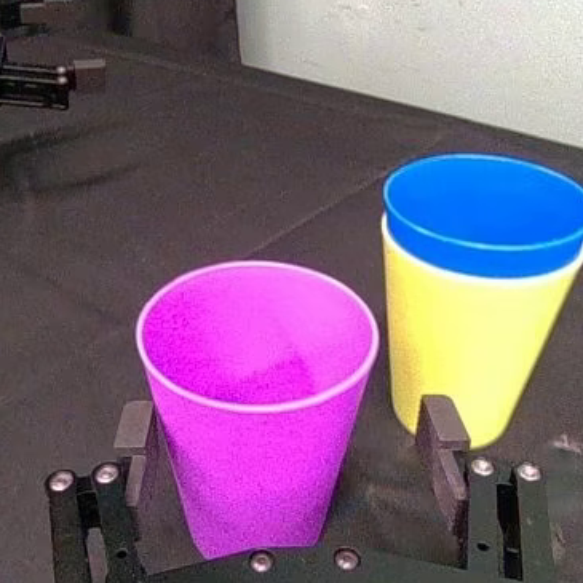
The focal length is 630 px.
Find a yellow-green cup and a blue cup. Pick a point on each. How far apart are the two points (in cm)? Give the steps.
Yellow-green cup: pixel (471, 341), depth: about 19.5 cm
Blue cup: pixel (487, 211), depth: about 23.1 cm
Difference across the image: about 4.8 cm
Depth difference = 23.1 - 19.5 = 3.6 cm
Distance = sqrt(difference across the image^2 + depth difference^2) = sqrt(4.8^2 + 3.6^2) = 6.0 cm
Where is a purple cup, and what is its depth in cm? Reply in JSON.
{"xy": [262, 409], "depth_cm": 14.0}
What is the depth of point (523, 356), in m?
0.203
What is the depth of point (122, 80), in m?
0.638
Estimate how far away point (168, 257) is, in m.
0.355
